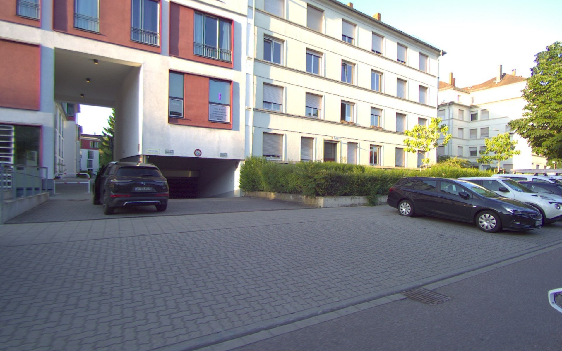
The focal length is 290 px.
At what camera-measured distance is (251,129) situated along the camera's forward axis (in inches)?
709

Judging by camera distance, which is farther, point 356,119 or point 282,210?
point 356,119

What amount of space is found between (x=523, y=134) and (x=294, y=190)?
1448 centimetres

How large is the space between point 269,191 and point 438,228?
8811 mm

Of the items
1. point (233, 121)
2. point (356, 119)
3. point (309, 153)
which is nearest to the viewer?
point (233, 121)

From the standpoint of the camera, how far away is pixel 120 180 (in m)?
8.64

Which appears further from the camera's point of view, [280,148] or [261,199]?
[280,148]

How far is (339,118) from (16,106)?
2104cm

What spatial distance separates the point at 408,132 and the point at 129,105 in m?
19.3

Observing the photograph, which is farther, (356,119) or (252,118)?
(356,119)

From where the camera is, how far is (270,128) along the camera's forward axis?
18.7 meters

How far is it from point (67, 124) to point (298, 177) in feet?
148

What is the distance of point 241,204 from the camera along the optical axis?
40.0 ft

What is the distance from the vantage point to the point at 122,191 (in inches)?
339

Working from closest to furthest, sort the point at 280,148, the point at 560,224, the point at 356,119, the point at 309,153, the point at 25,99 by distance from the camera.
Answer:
the point at 560,224 → the point at 25,99 → the point at 280,148 → the point at 309,153 → the point at 356,119

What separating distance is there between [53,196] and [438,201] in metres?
15.5

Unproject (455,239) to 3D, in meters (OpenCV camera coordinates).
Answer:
(4.28, 1.48, 7.17)

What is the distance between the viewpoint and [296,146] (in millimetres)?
19937

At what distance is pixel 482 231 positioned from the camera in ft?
27.1

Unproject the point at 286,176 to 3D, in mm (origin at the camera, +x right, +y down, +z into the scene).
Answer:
(161, -60, 14081)

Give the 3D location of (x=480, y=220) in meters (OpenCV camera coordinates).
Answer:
(5.83, 1.22, 8.51)

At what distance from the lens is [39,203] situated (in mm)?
10260

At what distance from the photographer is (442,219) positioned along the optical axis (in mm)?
10280
